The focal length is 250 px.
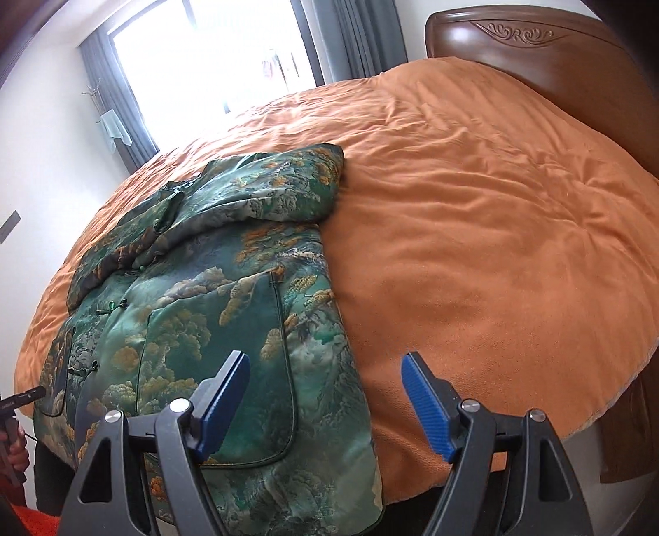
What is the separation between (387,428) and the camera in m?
0.125

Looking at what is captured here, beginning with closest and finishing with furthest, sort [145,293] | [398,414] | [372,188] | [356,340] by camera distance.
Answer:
[398,414], [356,340], [145,293], [372,188]

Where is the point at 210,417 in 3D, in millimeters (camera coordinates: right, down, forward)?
(-35, 41, 65)

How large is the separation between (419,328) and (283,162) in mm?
283

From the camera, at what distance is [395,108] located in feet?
1.813

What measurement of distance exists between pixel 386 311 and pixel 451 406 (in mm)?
106

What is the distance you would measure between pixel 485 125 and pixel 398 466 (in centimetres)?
60.1

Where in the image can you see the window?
(198, 54)

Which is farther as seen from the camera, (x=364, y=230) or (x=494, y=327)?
(x=364, y=230)

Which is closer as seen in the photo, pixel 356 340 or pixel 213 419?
pixel 213 419

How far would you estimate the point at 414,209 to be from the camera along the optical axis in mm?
248

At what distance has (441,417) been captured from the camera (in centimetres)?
6.6

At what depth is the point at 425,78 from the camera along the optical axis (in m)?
0.664

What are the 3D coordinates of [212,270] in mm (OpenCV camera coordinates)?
(-105, -13, 224)

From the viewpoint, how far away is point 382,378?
0.471ft

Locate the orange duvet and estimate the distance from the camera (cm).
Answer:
(474,248), 19.3 cm

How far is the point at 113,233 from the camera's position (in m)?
0.409

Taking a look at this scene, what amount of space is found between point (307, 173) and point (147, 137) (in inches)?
111.11

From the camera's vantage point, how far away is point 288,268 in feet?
0.669
